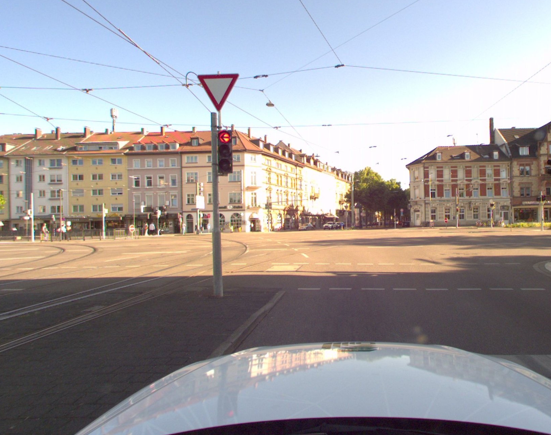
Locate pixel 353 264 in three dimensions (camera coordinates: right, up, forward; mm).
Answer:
(2572, -1482, 10219)

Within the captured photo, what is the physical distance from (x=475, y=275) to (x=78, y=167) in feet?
236

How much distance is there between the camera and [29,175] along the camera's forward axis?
69069 millimetres

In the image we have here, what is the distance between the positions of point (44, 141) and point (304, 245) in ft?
238

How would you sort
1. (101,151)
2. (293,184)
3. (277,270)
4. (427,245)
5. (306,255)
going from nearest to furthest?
(277,270) < (306,255) < (427,245) < (101,151) < (293,184)

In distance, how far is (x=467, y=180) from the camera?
51413 mm

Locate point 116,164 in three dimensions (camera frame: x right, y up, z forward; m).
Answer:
(-27.15, 9.27, 66.04)

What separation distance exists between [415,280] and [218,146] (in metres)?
5.31

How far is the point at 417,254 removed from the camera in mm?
12244

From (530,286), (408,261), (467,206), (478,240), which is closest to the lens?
(530,286)

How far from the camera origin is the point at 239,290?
23.4 ft

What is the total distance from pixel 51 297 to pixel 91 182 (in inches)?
2588

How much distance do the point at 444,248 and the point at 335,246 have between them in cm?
545

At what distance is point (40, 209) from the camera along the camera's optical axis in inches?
2722

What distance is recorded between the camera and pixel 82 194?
67.2m

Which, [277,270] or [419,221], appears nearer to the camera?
[277,270]

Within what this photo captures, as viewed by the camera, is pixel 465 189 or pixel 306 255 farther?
pixel 465 189

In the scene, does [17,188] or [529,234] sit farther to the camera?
[17,188]

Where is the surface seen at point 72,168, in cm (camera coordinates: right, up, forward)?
(-3480, 870, 6764)

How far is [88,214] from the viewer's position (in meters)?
66.9

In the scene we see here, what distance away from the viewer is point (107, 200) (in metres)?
66.2

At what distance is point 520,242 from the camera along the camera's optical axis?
1543 centimetres

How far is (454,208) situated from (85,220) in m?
64.2
